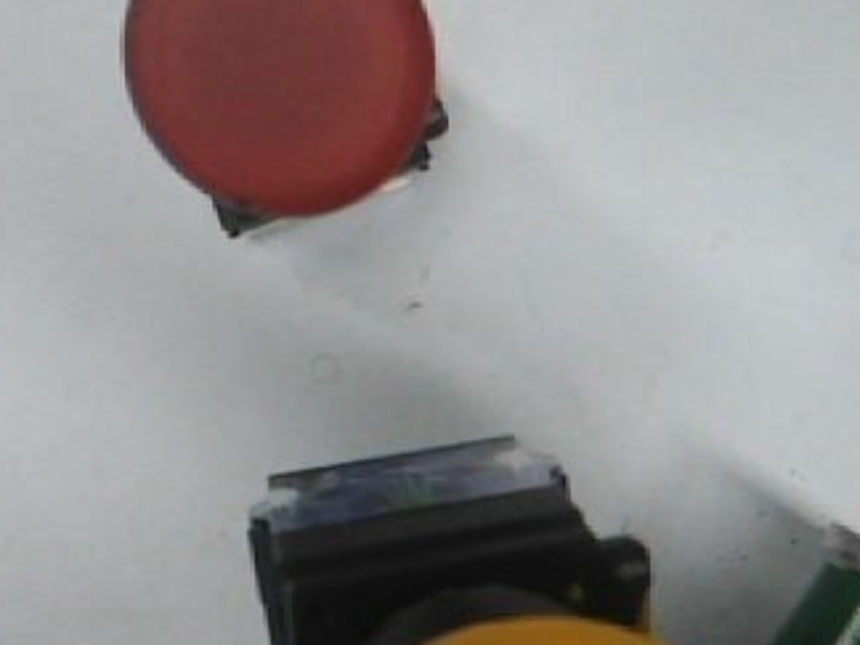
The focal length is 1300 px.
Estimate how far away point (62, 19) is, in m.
0.23
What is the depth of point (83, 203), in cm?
23.6
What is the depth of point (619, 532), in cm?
25.7
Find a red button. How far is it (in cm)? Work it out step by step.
Location: (282, 67)
Edge pixels: (126, 61), (433, 61)
Apparent size = 433 - 126 = 307 px
Real size ≈ 3.8 cm
Distance = focal length * real size / apparent size = 1300 * 3.8 / 307 = 16.1 cm
